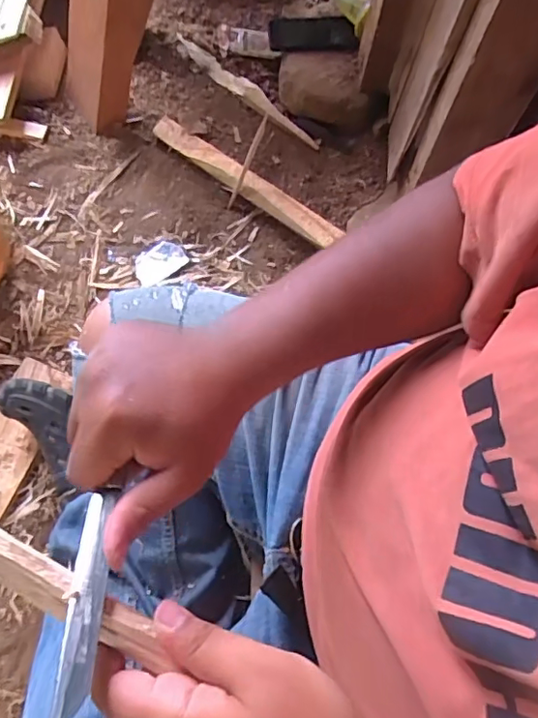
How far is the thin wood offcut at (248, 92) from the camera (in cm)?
103.3
